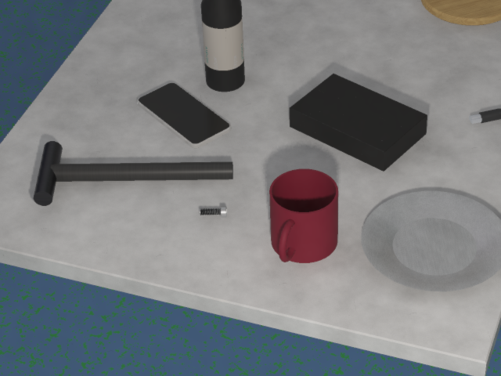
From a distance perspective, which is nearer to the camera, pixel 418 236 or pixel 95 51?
pixel 418 236

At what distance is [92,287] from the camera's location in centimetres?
302.9

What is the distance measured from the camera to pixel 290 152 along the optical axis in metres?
1.97

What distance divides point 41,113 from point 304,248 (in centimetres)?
51.2

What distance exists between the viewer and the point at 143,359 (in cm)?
286.4

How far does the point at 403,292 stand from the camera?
1.75 metres

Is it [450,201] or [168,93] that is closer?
[450,201]

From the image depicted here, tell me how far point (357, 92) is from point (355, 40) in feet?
0.62

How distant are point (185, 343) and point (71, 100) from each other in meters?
0.94

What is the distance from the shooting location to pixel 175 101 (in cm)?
205.5

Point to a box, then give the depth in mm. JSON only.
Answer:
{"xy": [358, 121], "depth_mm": 1957}

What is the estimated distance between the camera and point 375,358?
284.4 cm

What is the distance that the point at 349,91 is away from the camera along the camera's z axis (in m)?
2.01

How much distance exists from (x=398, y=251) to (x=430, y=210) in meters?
0.09

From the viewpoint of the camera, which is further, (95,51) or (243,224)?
(95,51)

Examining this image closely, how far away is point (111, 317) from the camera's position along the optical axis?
295.8 cm

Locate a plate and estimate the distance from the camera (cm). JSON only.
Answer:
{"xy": [434, 240], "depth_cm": 181.2}

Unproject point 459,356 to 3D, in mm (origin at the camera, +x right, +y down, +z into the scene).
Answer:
(254, 204, 1663)

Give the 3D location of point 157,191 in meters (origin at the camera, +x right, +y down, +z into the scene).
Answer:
(-0.129, 0.005, 1.913)
